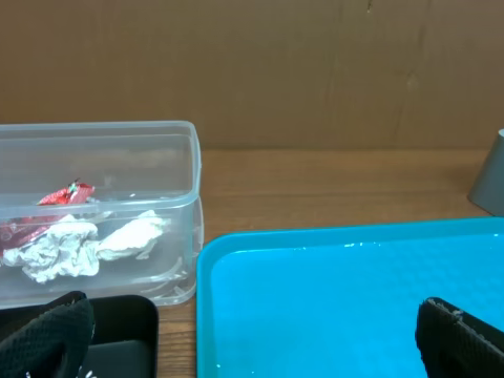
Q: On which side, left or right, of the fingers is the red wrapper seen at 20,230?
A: left
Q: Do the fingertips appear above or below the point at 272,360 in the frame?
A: above
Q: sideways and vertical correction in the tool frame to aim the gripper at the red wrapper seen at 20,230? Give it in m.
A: left 0.187, down 0.074
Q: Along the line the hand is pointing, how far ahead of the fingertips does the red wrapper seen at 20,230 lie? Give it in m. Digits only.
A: 0.156
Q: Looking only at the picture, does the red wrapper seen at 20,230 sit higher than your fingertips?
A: yes
